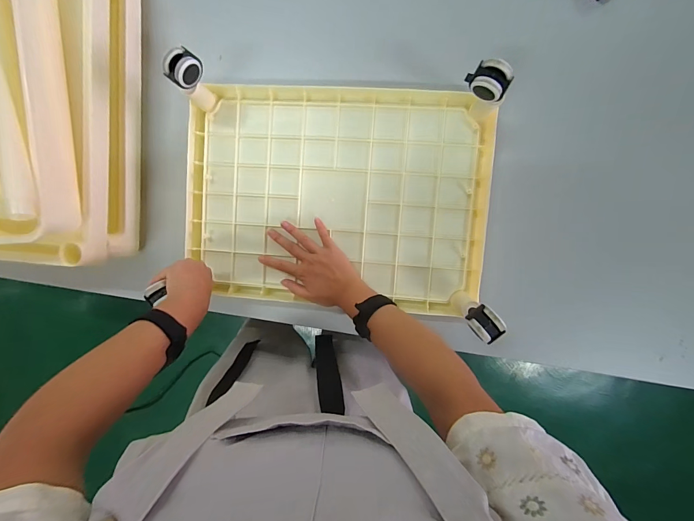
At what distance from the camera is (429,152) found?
529mm

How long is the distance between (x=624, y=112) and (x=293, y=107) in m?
0.589

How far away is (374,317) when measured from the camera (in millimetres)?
448

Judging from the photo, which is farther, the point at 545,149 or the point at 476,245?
the point at 545,149

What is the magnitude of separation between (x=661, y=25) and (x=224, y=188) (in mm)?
820

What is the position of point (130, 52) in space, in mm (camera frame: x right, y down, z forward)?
(-352, -337, 551)

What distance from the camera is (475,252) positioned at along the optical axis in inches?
21.98

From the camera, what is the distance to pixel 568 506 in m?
0.223

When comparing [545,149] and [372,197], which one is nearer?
[372,197]

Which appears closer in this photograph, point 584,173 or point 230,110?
point 230,110

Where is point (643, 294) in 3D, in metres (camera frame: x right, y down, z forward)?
(0.505, 0.058, 0.579)

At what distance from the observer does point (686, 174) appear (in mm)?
566

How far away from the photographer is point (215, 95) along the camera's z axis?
1.804 feet

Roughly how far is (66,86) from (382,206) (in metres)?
0.496

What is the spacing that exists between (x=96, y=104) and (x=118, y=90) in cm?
5.6

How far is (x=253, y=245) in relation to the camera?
1.876 ft

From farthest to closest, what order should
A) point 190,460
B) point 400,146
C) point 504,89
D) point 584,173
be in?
point 584,173, point 400,146, point 504,89, point 190,460

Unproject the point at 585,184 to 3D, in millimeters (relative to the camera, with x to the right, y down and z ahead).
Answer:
(454, -144, 646)

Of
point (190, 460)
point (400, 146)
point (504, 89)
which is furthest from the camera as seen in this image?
point (400, 146)

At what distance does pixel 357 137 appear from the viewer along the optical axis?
53.1 centimetres

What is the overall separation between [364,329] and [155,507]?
1.003ft

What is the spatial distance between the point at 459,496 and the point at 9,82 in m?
0.658

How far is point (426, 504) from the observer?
0.699ft
